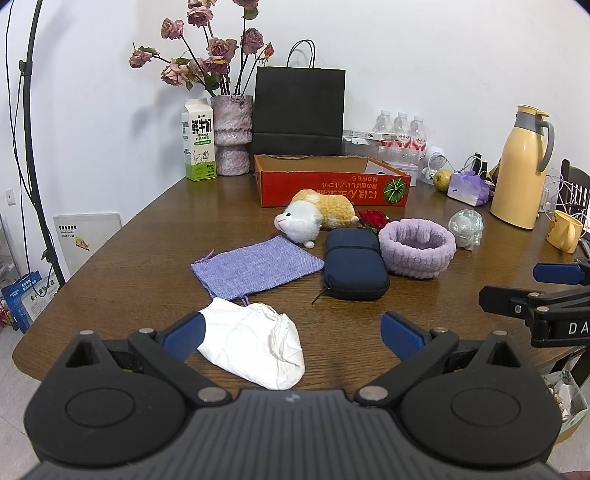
[INFO] pixel (436,51) depth: 682 mm
[INFO] more distant of the red fabric rose located at (373,219) / the crumpled white cloth bag located at (254,347): the red fabric rose
[INFO] depth at the wooden table located at (129,266): 325 mm
